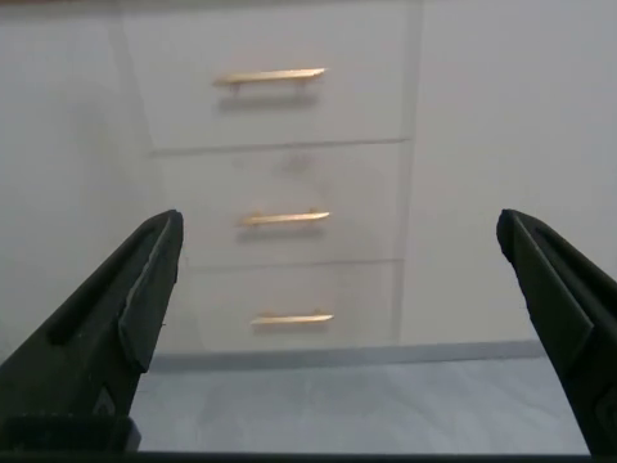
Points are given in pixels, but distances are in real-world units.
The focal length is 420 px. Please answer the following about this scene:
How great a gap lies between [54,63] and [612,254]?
0.982 m

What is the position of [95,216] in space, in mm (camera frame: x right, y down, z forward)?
(-364, -25, 717)

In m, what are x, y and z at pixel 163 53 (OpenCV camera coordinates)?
(-0.198, -0.244, 0.572)

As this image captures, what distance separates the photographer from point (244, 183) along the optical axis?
0.682m

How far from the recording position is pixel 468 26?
557mm

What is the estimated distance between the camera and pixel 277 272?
784mm

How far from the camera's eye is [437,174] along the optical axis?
0.681m

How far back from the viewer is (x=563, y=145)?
2.156ft

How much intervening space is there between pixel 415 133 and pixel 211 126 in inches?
12.27

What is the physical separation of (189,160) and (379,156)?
300mm

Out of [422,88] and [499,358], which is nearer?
[422,88]

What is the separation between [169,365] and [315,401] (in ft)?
1.152

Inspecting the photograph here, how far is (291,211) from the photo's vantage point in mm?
713

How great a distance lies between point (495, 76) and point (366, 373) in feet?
2.107

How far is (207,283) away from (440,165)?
470 mm

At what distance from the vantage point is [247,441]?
2.721 feet

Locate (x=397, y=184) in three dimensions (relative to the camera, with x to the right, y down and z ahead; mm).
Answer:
(147, -77, 689)

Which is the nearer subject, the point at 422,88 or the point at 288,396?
the point at 422,88

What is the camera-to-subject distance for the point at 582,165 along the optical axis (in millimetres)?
675

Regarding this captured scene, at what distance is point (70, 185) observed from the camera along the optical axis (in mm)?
685
